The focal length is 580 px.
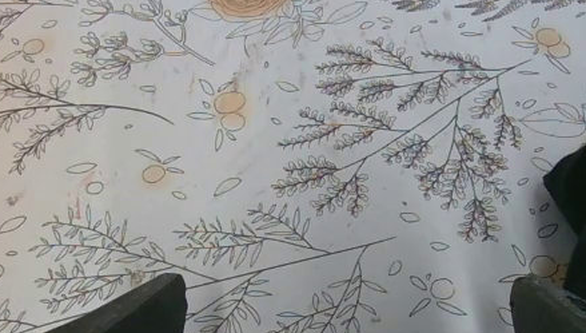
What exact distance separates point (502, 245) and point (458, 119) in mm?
55

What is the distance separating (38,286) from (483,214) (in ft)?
0.52

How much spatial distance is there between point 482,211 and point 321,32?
0.347ft

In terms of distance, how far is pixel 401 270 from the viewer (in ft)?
0.64

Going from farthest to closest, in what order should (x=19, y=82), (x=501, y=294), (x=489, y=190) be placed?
1. (x=19, y=82)
2. (x=489, y=190)
3. (x=501, y=294)

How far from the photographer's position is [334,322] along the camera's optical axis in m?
0.19

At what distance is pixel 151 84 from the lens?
0.25m

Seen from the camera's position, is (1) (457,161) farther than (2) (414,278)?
Yes

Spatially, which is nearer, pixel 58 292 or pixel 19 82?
pixel 58 292

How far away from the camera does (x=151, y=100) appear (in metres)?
0.24

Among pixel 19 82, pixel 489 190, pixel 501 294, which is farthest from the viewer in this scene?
pixel 19 82

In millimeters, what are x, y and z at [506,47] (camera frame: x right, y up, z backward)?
(91, 50, -242)

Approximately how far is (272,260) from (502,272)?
0.08 metres

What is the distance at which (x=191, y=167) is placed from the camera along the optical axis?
0.741 feet

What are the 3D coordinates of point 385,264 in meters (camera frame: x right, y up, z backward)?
(0.032, -0.034, -0.198)

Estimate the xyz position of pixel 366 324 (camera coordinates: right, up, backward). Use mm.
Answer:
(25, -52, -187)

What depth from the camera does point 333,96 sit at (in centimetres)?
23.7

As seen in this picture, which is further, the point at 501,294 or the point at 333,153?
the point at 333,153

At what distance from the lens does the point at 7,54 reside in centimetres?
26.5

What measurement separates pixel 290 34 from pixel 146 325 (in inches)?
6.46

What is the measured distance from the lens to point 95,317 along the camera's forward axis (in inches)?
4.42

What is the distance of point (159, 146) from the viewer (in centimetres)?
23.2

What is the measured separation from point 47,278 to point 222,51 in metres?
0.11
